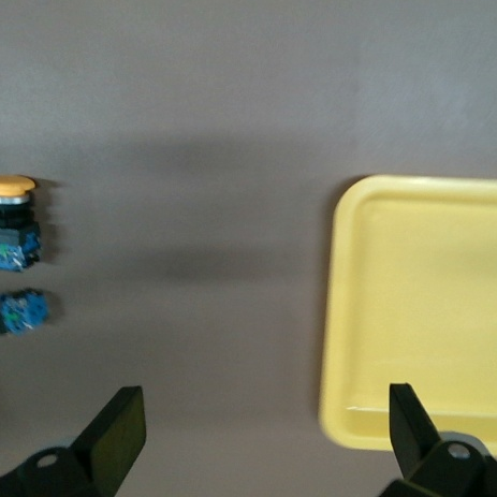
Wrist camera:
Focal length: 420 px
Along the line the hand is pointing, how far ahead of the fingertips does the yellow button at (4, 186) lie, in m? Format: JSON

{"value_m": 0.194}

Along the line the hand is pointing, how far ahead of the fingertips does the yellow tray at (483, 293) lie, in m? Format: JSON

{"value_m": 0.220}

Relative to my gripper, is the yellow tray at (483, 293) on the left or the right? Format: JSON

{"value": "right"}

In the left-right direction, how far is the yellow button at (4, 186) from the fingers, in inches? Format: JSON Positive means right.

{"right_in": -9.1}

